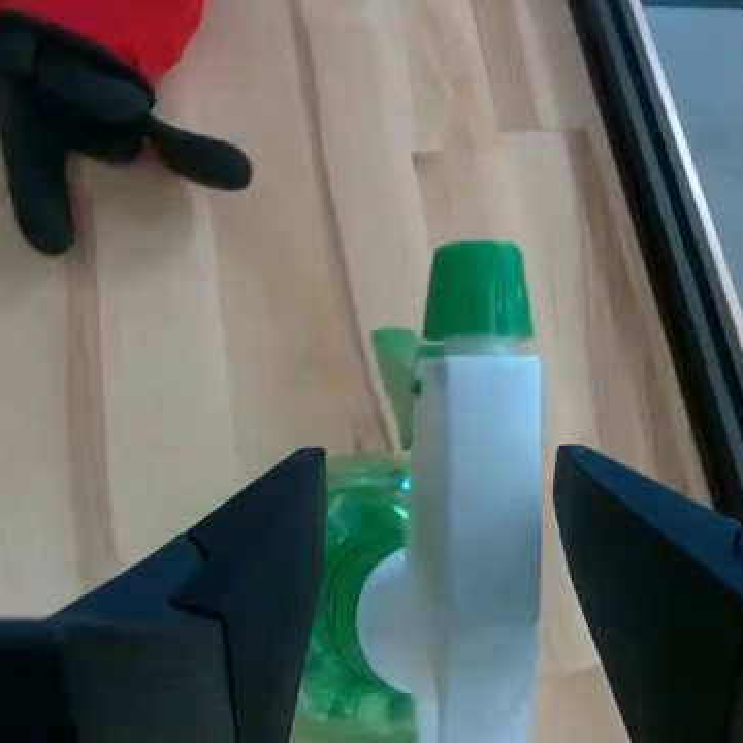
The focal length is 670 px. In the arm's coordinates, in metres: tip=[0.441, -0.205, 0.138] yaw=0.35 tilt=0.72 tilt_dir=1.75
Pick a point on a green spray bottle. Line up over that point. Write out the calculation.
Green spray bottle: at (444, 514)
Where the gripper would land: (457, 479)
Offset right in the picture ≈ -0.002 m
Offset up in the picture ≈ -0.007 m
Picture right, in the arm's axes = (cos(yaw), sin(yaw)) = (cos(0.35), sin(0.35)) = (0.939, 0.343)
Picture up, in the arm's axes = (-sin(yaw), cos(yaw)) = (-0.343, 0.939)
Move = offset right × picture right + offset up × picture up = -0.002 × (0.939, 0.343) + (-0.007) × (-0.343, 0.939) = (0.001, -0.007) m
Target = tip + move = (0.441, -0.205) + (0.001, -0.007) = (0.442, -0.212) m
Distance to move = √(0.001² + (-0.007)²) = 0.007 m
Lined up to begin with (within 0.02 m)? 0.007 < 0.02, so yes
